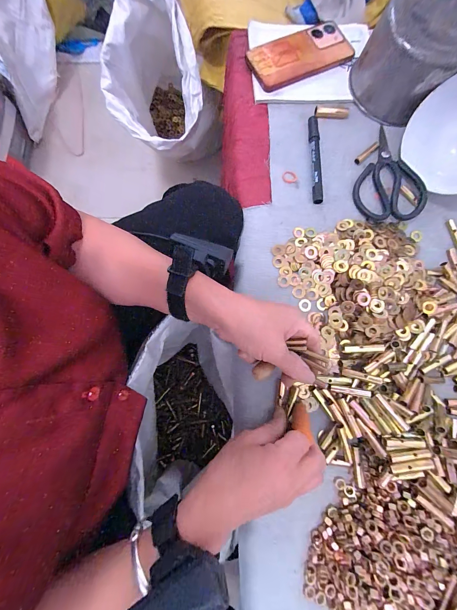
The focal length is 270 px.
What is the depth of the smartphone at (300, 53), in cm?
42.7
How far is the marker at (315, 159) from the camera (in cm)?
39.6
